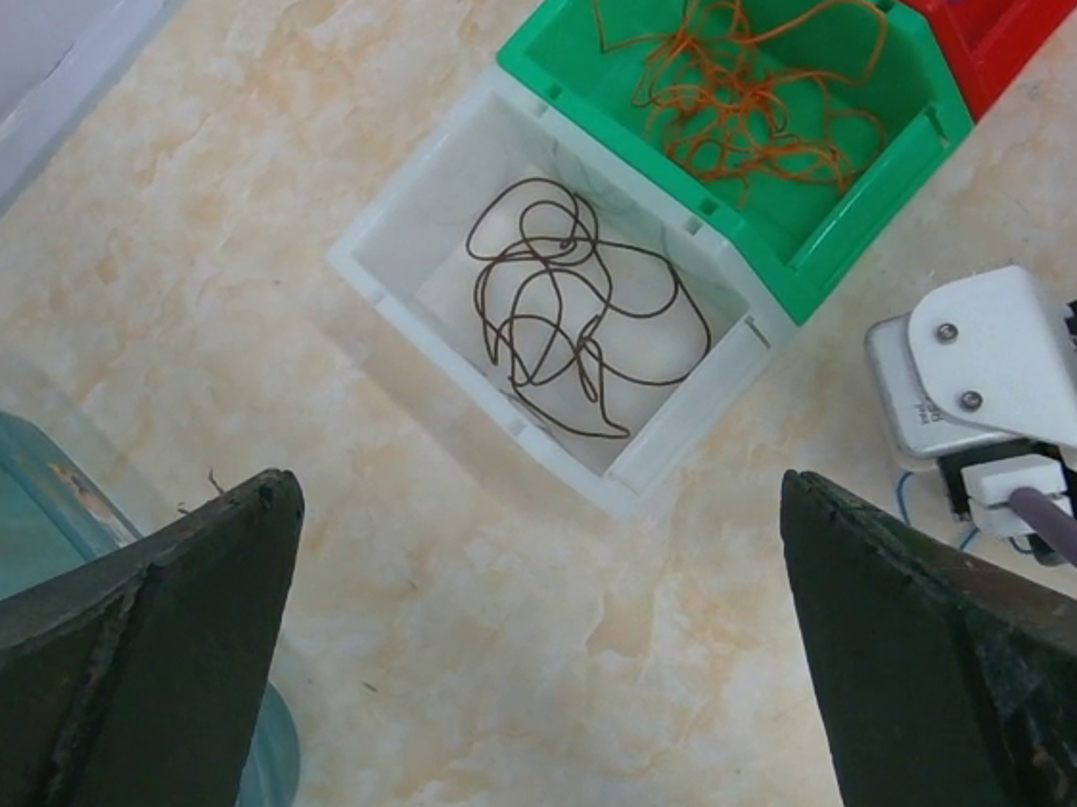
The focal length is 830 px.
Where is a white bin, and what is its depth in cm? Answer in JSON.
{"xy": [503, 140], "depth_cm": 40.9}
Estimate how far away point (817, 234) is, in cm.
36.5
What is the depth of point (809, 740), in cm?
37.3
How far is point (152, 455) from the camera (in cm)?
47.5
